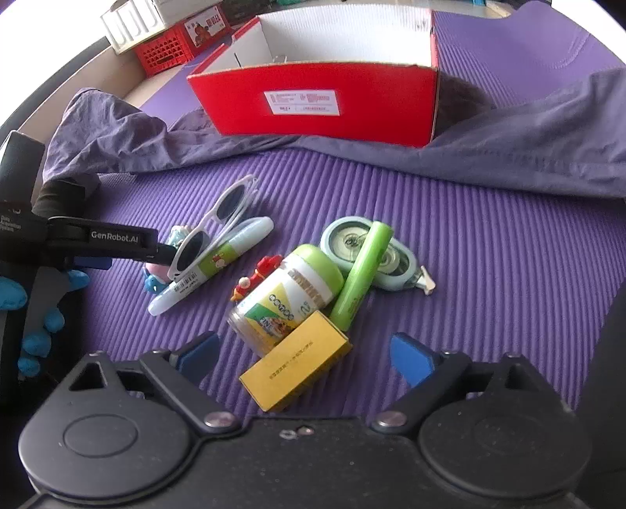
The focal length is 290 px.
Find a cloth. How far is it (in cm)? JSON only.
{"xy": [528, 149], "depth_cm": 21.0}
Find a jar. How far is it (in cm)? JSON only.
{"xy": [290, 293], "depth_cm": 18.9}
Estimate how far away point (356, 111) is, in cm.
26.6
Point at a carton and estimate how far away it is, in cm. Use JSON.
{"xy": [294, 363], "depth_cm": 17.6}
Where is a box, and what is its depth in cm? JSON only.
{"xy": [316, 98], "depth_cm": 26.5}
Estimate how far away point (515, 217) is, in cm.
22.2
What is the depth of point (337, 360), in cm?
19.2
